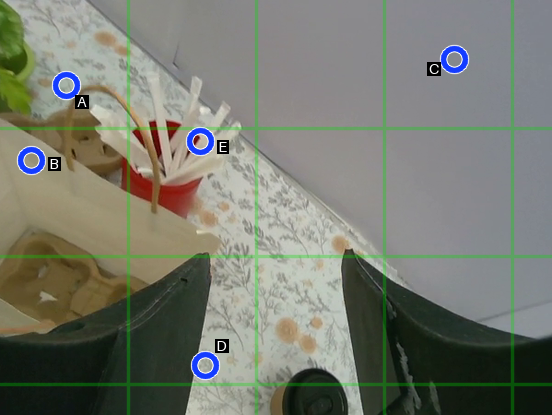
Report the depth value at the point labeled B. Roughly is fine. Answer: Approx. 31cm
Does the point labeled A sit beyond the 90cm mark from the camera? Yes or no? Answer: No
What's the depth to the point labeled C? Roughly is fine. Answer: Approx. 46cm
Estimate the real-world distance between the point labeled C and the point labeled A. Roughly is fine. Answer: Approx. 62cm
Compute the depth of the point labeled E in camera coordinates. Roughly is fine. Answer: Approx. 49cm
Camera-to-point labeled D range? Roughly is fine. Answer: Approx. 50cm
